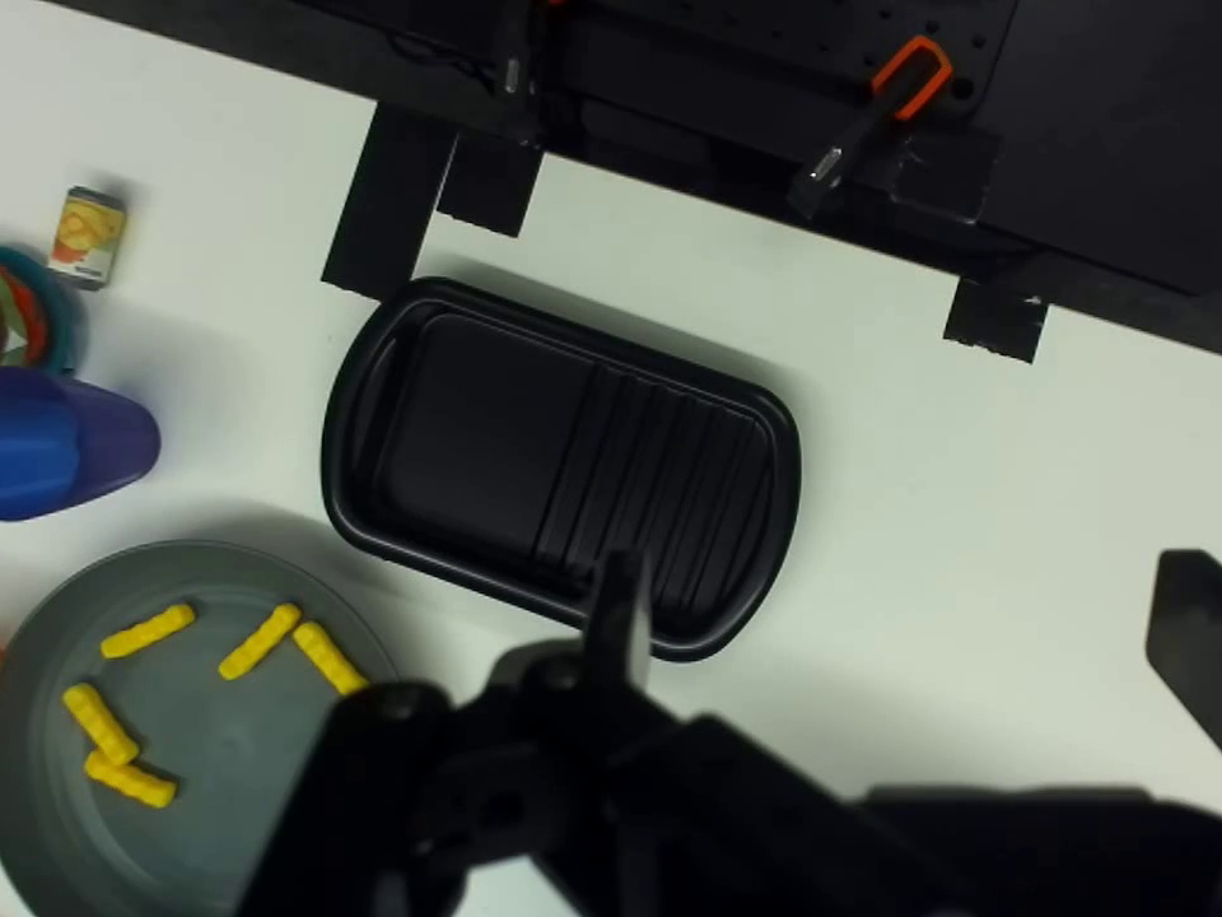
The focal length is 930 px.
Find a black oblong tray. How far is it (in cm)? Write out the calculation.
Position in the image: (539, 447)
Edges: (334, 390), (786, 548)
Apparent span = √((786 - 334)² + (548 - 390)²) = 479 px
Actual span ≈ 26.0 cm
Distance = focal length · actual span / apparent span = 930 · 26.0 / 479 = 50.5 cm
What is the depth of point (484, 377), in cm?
52.8
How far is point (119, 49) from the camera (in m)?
0.540
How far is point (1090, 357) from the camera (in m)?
0.503
